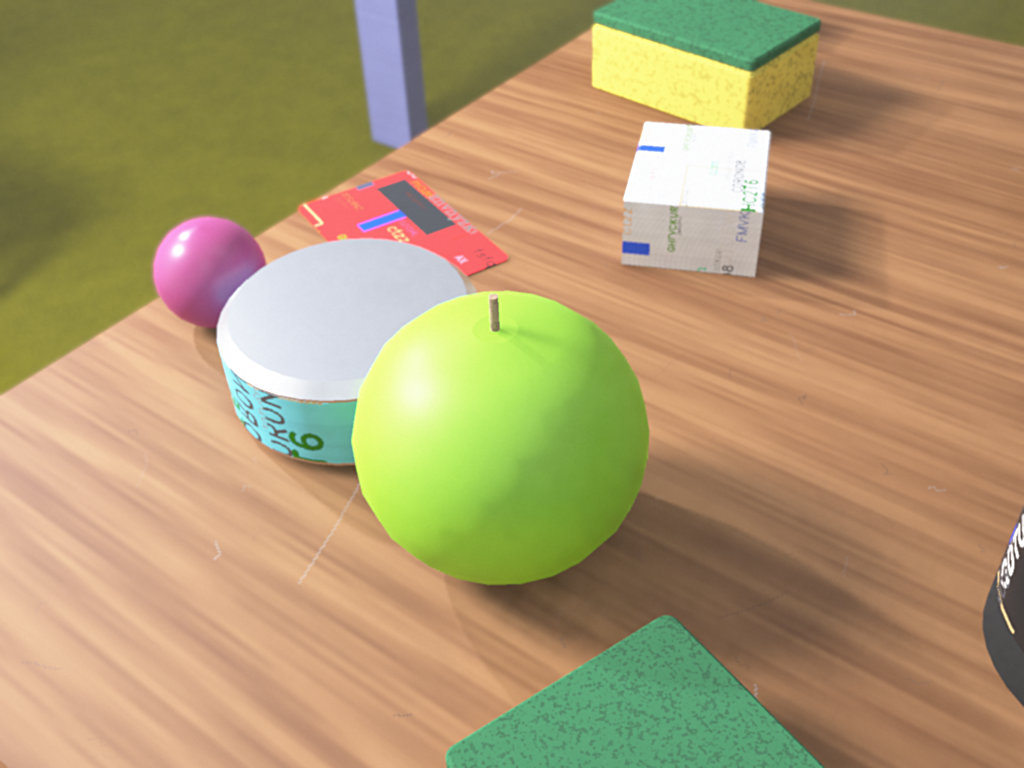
Where along the depth axis is the sponge at pixel (706, 58), counting from the camera?
[A] 100.1cm
[B] 48.2cm
Answer: [B]
Work out how far the ball at pixel (205, 268) is from the card at pixel (404, 220).
[A] 7.3cm
[B] 10.3cm
Answer: [B]
Depth to the box at pixel (696, 199), please.
[A] 83.5cm
[B] 39.9cm
Answer: [B]
